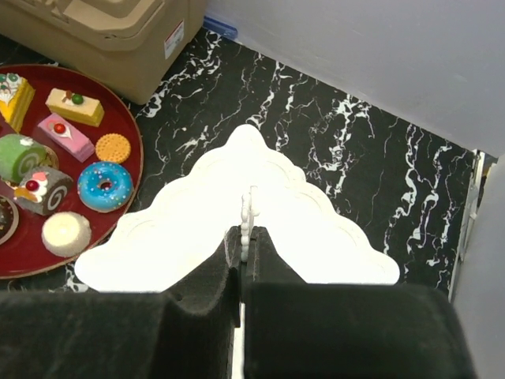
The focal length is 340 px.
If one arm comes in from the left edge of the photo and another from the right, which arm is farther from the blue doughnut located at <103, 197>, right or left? right
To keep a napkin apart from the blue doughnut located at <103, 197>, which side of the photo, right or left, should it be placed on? right
